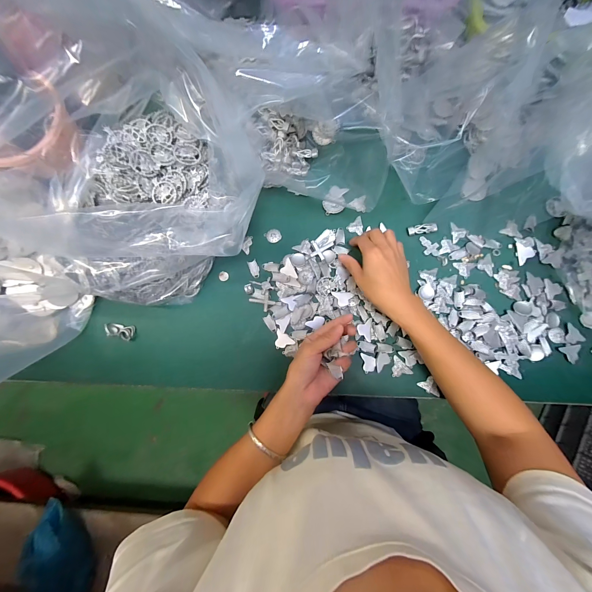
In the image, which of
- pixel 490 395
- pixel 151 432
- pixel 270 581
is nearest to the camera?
pixel 270 581

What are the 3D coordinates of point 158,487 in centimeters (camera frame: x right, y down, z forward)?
(-56.0, 78.1, 105.7)

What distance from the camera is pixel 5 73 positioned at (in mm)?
358

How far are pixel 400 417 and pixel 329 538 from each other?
0.342 meters

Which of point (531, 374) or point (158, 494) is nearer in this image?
point (531, 374)

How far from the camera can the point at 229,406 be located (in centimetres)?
115.2

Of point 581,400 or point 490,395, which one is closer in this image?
point 490,395

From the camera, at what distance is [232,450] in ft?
1.141

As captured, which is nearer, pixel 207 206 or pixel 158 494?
pixel 207 206

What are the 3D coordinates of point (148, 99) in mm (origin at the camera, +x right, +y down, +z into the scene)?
(-208, -278, 366)

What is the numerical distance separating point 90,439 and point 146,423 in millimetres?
227

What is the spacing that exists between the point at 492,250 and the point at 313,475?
0.423 metres

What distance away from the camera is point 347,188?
432 mm

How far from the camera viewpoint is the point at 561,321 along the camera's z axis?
0.396 meters

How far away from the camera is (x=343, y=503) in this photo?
0.208 meters

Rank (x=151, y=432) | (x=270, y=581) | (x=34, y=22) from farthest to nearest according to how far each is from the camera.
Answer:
(x=151, y=432)
(x=34, y=22)
(x=270, y=581)

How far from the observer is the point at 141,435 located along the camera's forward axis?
104.4cm

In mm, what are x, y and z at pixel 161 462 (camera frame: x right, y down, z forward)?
(-547, 675, 1050)

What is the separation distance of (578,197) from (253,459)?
0.511 meters

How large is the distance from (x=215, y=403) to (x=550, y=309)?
1151mm

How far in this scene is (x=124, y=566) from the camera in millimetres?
222

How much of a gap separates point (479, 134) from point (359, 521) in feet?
1.761

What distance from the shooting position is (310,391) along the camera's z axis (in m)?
0.332
